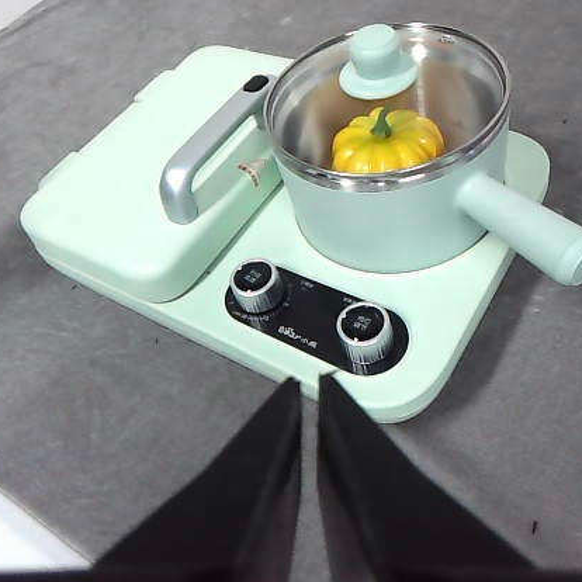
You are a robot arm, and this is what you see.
<question>Give me the longest visible dimension of the lid at pixel (440, 72).</question>
<answer>The real-world length of the lid at pixel (440, 72) comes to approximately 15.4 cm.</answer>
<question>At what distance from the camera does the lid at pixel (440, 72) appear?</question>
<answer>Along the camera's viewing axis, the lid at pixel (440, 72) is 43.2 cm out.</answer>
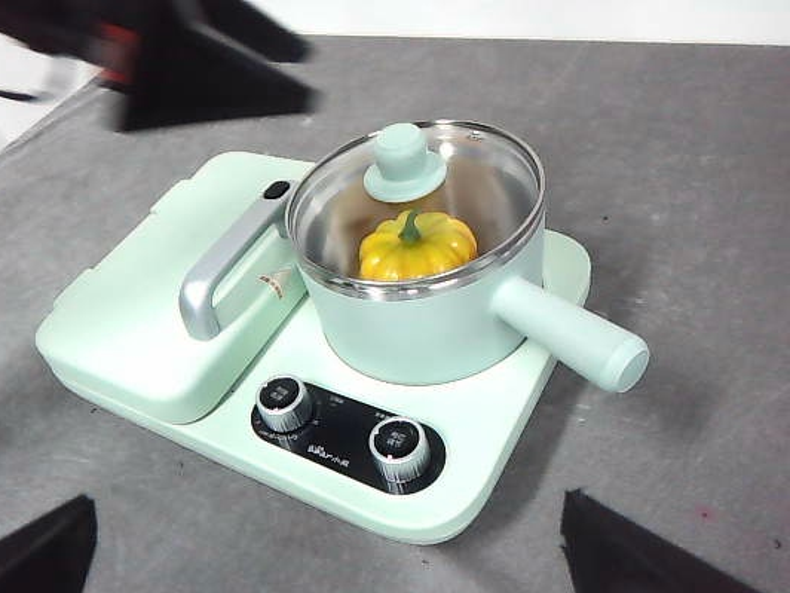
<question>At what distance from the camera does the pumpkin appear?</question>
<answer>Along the camera's viewing axis, the pumpkin is 43.8 cm out.</answer>
